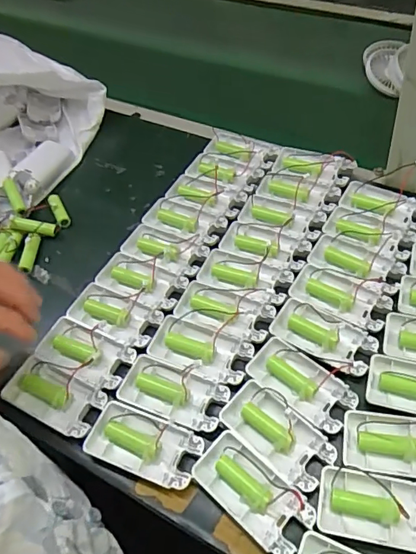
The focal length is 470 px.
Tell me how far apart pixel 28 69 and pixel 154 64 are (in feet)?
1.049

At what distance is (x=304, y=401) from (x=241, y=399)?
5.5 cm

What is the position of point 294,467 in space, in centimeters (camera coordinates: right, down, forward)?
(7.0, 15.2, 37.8)

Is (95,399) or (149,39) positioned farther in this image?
(149,39)

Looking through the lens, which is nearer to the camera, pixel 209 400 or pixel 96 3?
pixel 209 400

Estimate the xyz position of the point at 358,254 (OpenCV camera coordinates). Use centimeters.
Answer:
(15.9, -2.4, 47.6)

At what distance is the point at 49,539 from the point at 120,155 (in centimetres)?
47.5

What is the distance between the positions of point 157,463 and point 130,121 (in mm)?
482

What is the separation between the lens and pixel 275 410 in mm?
406

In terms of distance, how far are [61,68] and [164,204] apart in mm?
250

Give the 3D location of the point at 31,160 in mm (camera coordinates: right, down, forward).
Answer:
(-228, -154, 630)

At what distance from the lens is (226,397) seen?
0.414 meters

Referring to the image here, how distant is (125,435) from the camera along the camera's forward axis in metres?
0.407

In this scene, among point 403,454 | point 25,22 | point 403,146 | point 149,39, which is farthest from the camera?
point 25,22

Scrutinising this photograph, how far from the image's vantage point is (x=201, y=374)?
0.427m

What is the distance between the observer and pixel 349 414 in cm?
38.3

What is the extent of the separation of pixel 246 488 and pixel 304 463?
0.051 metres

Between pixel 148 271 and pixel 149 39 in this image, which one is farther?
pixel 149 39

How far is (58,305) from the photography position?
1.693 feet

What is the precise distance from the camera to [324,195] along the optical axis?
53.9 cm

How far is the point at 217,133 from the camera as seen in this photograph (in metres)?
0.627

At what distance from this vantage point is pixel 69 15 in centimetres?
93.6

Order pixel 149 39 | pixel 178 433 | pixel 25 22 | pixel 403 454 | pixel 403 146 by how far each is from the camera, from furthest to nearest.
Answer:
pixel 25 22
pixel 149 39
pixel 403 146
pixel 178 433
pixel 403 454
